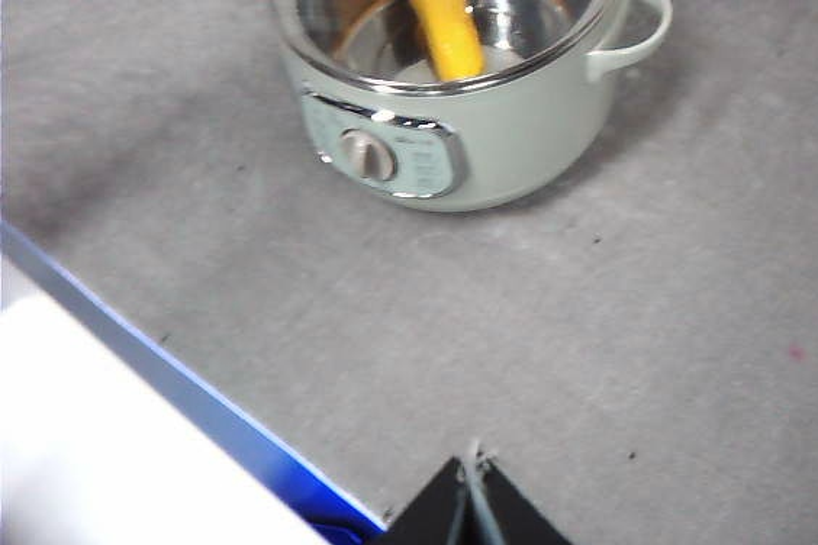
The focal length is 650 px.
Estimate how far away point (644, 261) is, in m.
0.480
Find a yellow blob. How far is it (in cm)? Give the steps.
Position in the image: (453, 39)
Edge pixels: (428, 43), (475, 26)
Size in pixels = √((475 − 428)² + (43 − 26)²) = 50 px
Actual size ≈ 3.5 cm
Distance = focal length × actual size / size in pixels = 650 × 3.5 / 50 = 45.5 cm
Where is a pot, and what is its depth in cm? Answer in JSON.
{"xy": [472, 144], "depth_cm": 42.1}
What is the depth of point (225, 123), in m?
0.562
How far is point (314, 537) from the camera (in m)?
0.418
